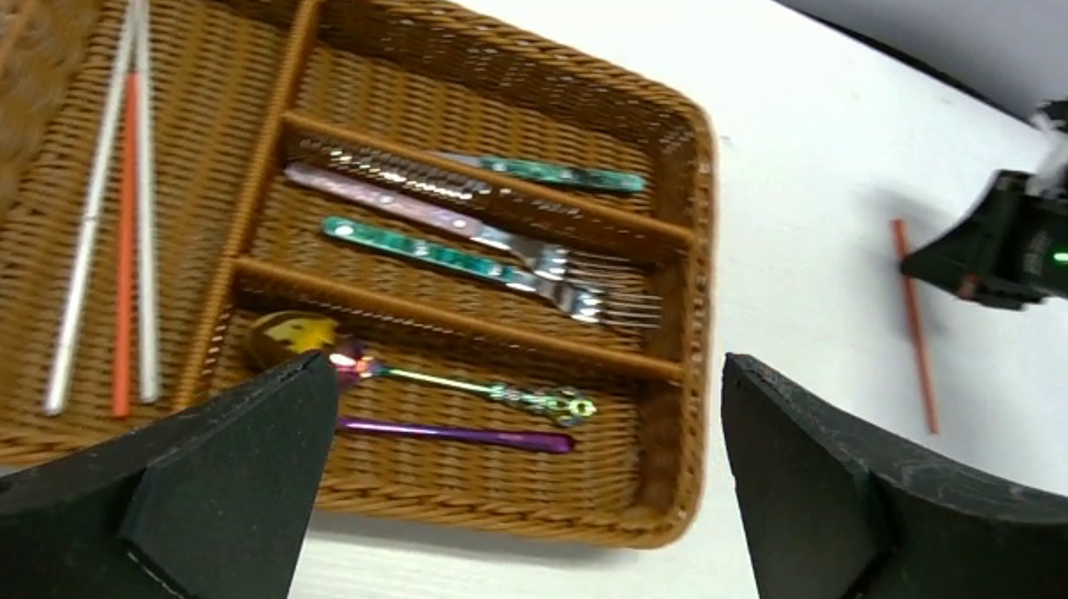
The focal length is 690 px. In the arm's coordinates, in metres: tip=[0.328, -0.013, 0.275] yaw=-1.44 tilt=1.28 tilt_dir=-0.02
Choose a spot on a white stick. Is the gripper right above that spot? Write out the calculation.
White stick: at (108, 134)
Where the gripper would land: (340, 474)
Offset right in the picture ~ -0.140 m
Offset up in the picture ~ 0.169 m
Picture right, in the arm's axes = (cos(yaw), sin(yaw)) = (cos(-1.44), sin(-1.44)) = (0.130, -0.991)
Picture up, in the arm's axes = (-sin(yaw), cos(yaw)) = (0.991, 0.130)
Move = offset right * picture right + offset up * picture up = -0.140 * (0.130, -0.991) + 0.169 * (0.991, 0.130) = (0.149, 0.161) m
New position = tip + move = (0.328, -0.013) + (0.149, 0.161) = (0.477, 0.148) m
Length of the move = sqrt(0.149**2 + 0.161**2) = 0.219 m
Lined up (within 0.02 m)? 0.219 >= 0.02, so no
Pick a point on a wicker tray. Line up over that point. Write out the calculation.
Wicker tray: at (374, 50)
Where the gripper would land: (340, 474)
Offset right in the picture ~ -0.009 m (measured in the arm's xy plane; from this camera angle, the point appears right of the landing spot)
Offset up in the picture ~ 0.261 m
Picture right, in the arm's axes = (cos(yaw), sin(yaw)) = (cos(-1.44), sin(-1.44)) = (0.130, -0.991)
Picture up, in the arm's axes = (-sin(yaw), cos(yaw)) = (0.991, 0.130)
Move = offset right * picture right + offset up * picture up = -0.009 * (0.130, -0.991) + 0.261 * (0.991, 0.130) = (0.257, 0.043) m
New position = tip + move = (0.328, -0.013) + (0.257, 0.043) = (0.585, 0.030) m
Length of the move = sqrt(0.257**2 + 0.043**2) = 0.261 m
Lined up before moving (within 0.02 m)? 0.261 >= 0.02, so no
